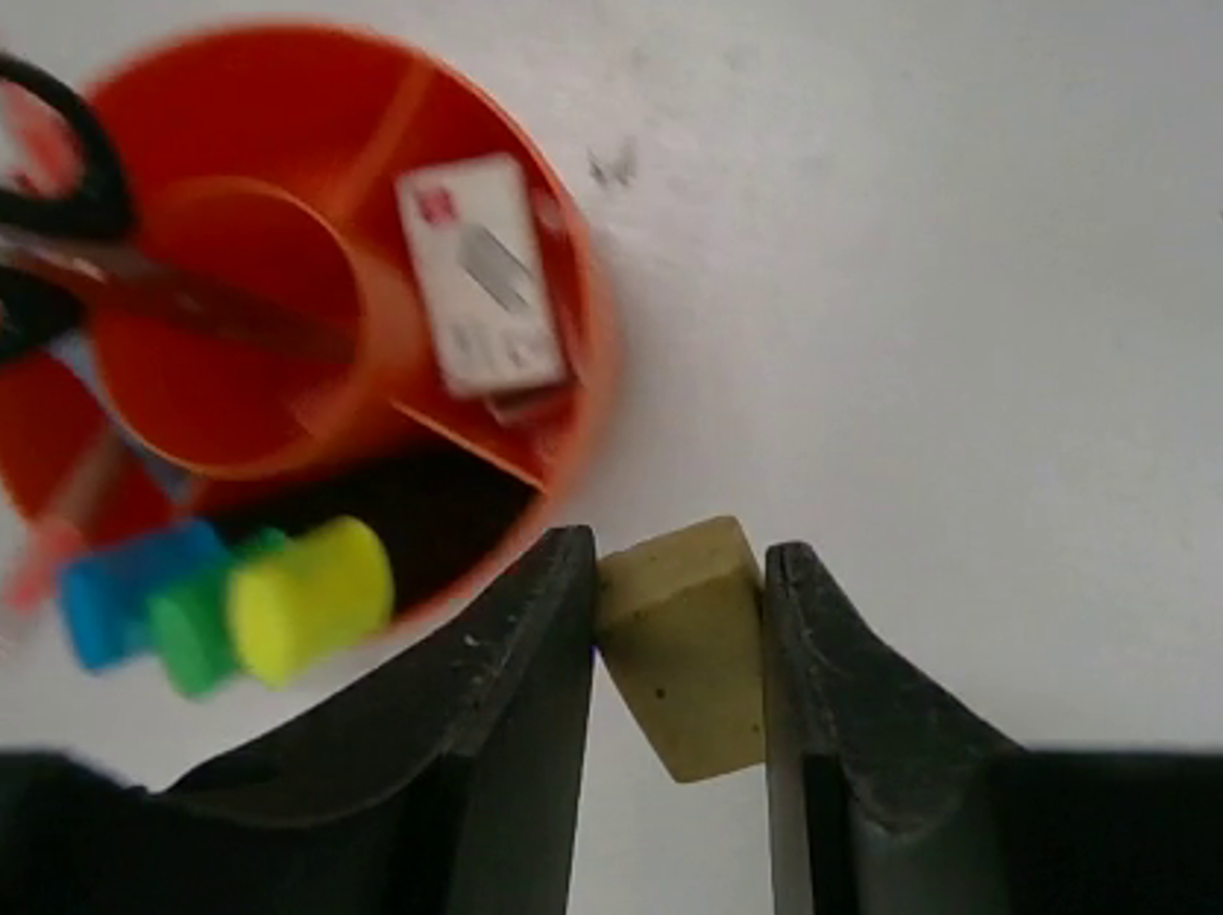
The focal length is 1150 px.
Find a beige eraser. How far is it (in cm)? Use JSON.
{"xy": [681, 623], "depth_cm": 13.7}
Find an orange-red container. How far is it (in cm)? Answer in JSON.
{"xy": [265, 139], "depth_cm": 31.4}
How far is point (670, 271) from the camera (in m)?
0.35
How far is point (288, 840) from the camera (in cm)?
4.6
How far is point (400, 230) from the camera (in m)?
0.28
